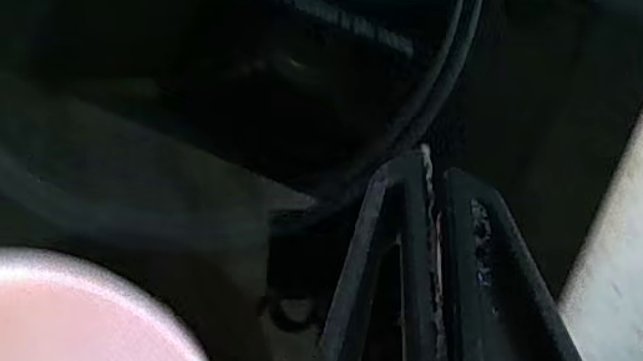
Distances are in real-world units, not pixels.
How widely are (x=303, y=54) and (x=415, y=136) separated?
0.151ft

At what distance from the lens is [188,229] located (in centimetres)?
26.9

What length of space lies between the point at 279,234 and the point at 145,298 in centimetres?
4.9

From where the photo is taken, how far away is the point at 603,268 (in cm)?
26.9

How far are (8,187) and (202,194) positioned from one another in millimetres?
64

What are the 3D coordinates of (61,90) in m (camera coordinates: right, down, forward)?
(-0.085, -0.029, 0.270)

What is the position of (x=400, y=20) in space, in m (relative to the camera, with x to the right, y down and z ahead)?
(0.026, -0.053, 0.271)

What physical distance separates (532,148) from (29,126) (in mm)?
167

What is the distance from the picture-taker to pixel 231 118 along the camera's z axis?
270mm

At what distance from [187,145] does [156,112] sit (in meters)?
0.015

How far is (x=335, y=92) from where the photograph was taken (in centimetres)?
27.0

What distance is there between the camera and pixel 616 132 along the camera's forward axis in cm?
27.0

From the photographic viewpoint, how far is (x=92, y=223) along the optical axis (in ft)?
0.882

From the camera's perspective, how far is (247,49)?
0.270 metres

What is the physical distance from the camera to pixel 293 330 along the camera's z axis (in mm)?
268

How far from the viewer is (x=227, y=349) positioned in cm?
26.8

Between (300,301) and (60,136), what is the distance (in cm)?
9.6

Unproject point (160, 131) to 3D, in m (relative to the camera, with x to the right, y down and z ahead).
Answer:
(-0.053, -0.016, 0.270)
